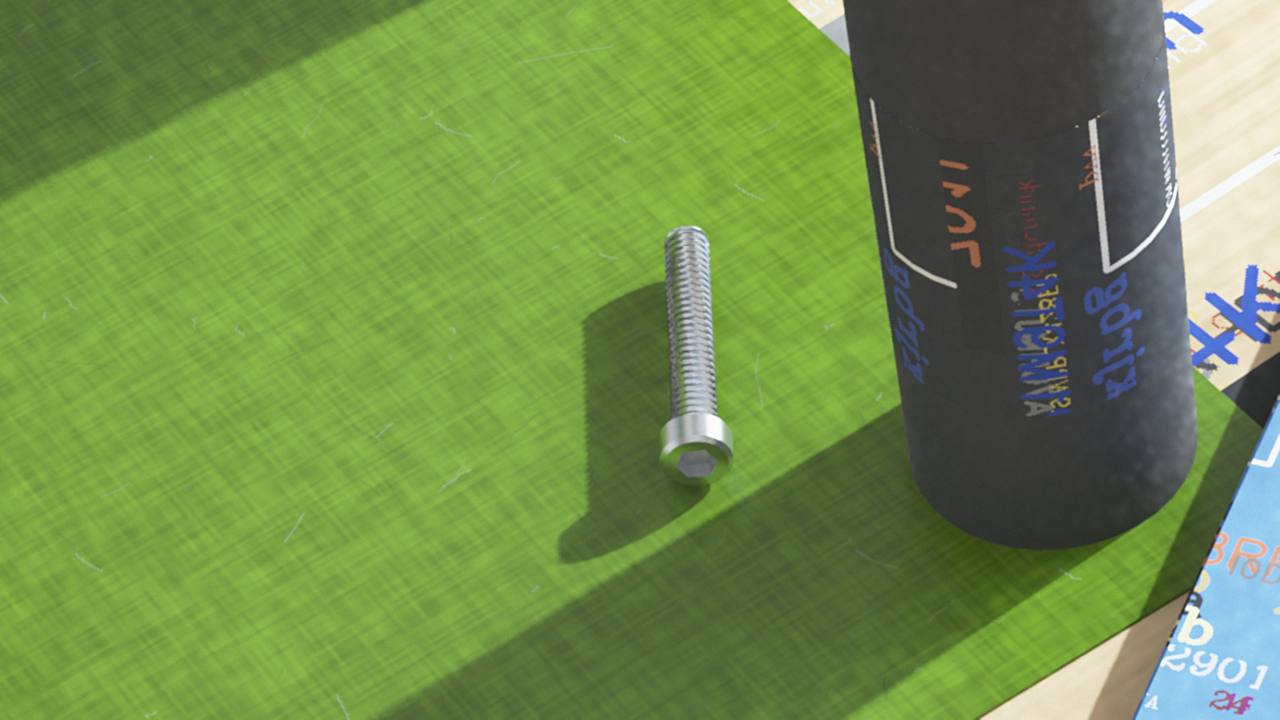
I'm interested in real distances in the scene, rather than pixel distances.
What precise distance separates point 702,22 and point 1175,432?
0.186 metres

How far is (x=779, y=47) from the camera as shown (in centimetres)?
107.6

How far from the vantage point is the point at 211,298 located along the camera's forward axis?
1046 mm

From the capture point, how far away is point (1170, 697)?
0.914m

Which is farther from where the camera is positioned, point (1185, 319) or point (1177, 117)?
point (1177, 117)

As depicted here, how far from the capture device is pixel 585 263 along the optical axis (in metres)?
1.037

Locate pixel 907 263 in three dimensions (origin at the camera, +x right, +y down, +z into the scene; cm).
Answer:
(5.2, -1.9, 91.7)

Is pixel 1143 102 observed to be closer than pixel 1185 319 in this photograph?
Yes

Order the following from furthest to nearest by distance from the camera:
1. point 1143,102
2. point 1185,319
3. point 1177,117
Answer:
point 1177,117, point 1185,319, point 1143,102

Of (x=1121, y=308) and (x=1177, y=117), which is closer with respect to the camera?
(x=1121, y=308)

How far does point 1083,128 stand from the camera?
0.879m

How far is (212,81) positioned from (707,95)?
118 mm

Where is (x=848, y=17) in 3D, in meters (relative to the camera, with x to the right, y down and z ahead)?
(0.039, -0.064, 0.885)

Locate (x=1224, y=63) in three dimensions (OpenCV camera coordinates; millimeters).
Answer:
(131, -66, 1054)

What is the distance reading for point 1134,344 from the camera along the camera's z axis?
0.926m

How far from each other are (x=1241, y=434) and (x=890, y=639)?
0.088 metres

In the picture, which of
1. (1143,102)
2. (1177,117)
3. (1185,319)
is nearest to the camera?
(1143,102)

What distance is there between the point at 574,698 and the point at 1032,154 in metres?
0.154

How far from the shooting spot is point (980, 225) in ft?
2.937

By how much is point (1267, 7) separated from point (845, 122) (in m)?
0.099

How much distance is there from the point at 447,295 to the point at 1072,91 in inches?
8.17

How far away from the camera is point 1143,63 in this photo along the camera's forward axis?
0.882m

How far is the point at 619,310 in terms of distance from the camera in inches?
40.36
